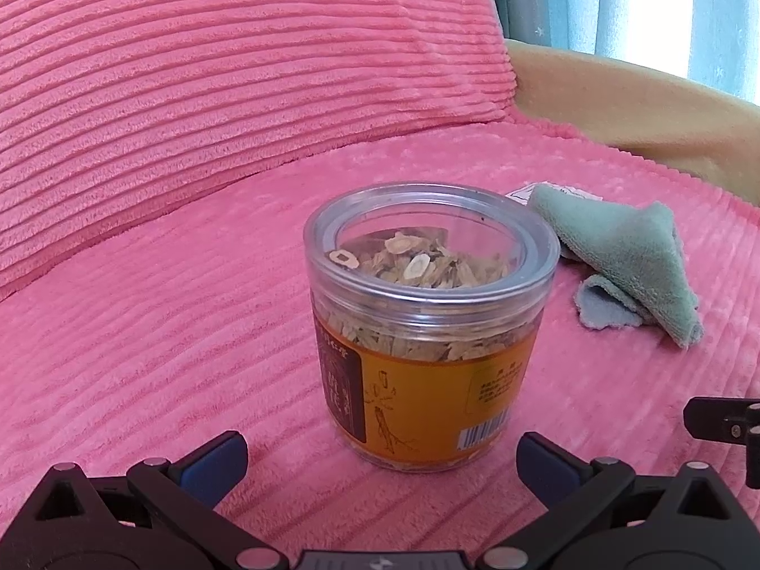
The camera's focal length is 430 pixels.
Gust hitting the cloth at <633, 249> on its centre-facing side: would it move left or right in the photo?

right

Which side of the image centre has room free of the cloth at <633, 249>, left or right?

left

